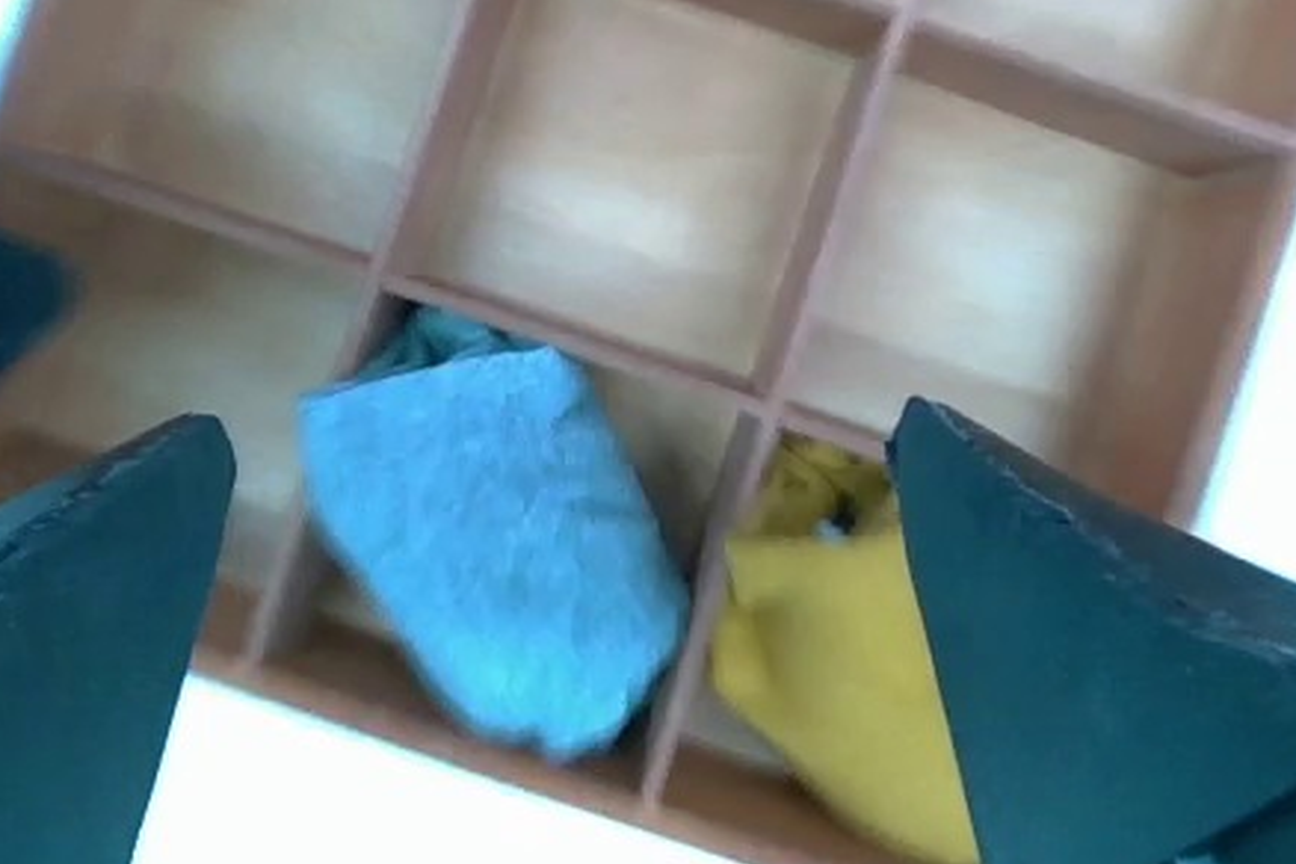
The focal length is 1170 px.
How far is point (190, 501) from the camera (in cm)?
13.5
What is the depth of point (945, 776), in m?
0.226
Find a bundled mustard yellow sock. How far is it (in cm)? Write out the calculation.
Position in the image: (847, 664)
Edge pixels: (774, 460), (860, 832)
Span in pixels = √((860 − 774)² + (832 − 460)²) = 382 px
Real span ≈ 7.7 cm
Depth = focal length × real span ÷ span in pixels = 1170 × 7.7 ÷ 382 = 23.6 cm
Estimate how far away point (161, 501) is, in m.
0.126
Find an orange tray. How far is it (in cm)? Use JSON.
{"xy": [921, 42], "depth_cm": 24.7}
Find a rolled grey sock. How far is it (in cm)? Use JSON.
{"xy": [492, 525], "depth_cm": 23.1}
